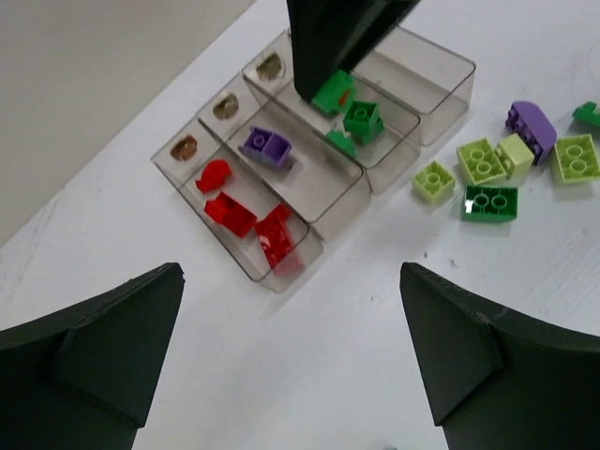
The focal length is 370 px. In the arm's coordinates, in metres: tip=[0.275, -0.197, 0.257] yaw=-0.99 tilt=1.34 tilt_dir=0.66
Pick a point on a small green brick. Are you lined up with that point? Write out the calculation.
Small green brick: pixel (482, 168)
Spot straight below the gripper: (374, 346)
Offset right in the picture ≈ 0.128 m
Offset up in the picture ≈ 0.167 m
Picture right, in the arm's axes = (cos(yaw), sin(yaw)) = (cos(-0.99), sin(-0.99)) = (0.549, -0.836)
Picture up, in the arm's axes = (-sin(yaw), cos(yaw)) = (0.836, 0.549)
Move = offset right × picture right + offset up × picture up = 0.128 × (0.549, -0.836) + 0.167 × (0.836, 0.549) = (0.210, -0.015) m
Target = tip + move = (0.275, -0.197) + (0.210, -0.015) = (0.485, -0.212) m
Distance to move = √(0.210² + (-0.015)²) = 0.211 m
Lined up (within 0.02 m)? 0.211 ≥ 0.02, so no
